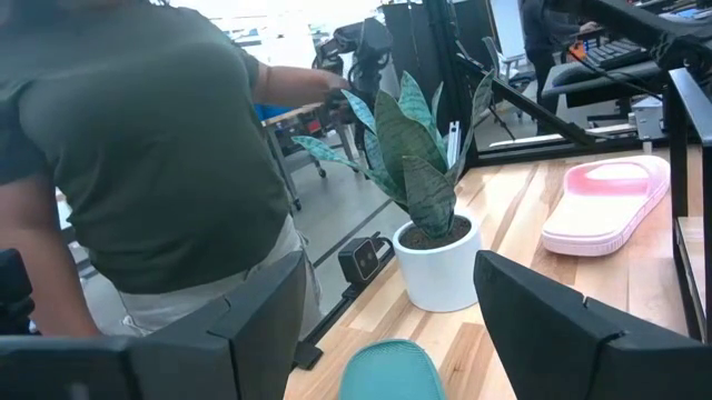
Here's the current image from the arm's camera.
Straight-line range from the fingertips to the potted plant: 289 mm.
The forward distance from the fingertips along the gripper's axis to the white pot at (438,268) is 218 mm.
The dark green shirt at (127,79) lies ahead of the gripper tips, along the gripper axis, by 339 mm.
The lateral correction needed for the white pot is to the right.
